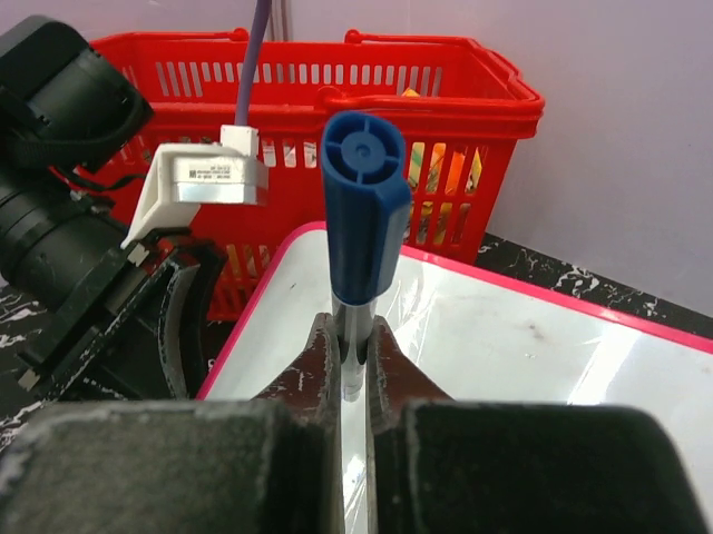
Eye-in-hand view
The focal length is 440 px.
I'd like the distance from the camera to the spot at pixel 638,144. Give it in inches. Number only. 18.1
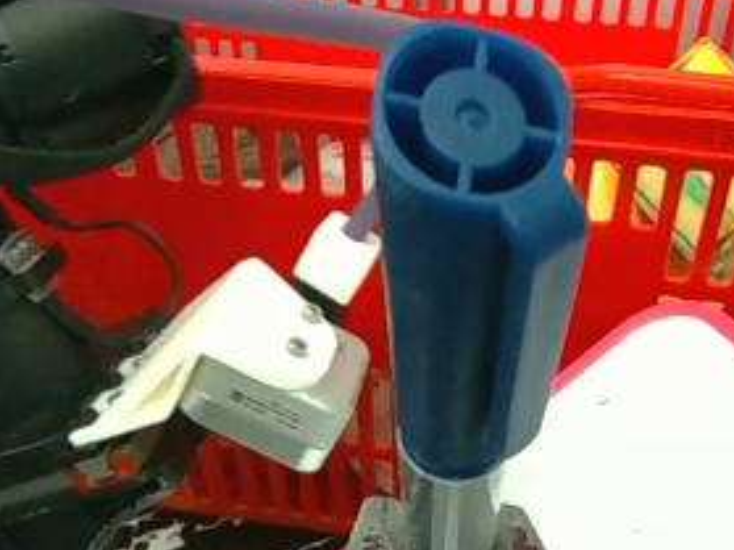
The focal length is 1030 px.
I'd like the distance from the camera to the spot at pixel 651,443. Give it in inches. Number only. 9.6
